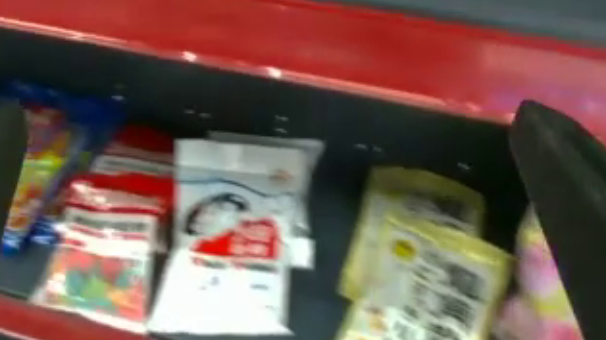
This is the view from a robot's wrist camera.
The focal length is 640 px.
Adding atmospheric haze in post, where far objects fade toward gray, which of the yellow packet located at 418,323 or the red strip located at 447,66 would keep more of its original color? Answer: the red strip
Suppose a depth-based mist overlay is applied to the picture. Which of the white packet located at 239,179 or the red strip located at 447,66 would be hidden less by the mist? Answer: the red strip
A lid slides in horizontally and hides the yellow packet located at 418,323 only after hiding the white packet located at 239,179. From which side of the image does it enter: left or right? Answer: left
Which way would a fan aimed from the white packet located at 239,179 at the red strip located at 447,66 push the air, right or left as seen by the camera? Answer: right
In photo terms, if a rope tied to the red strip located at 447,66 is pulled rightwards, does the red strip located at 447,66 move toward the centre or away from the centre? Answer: away from the centre
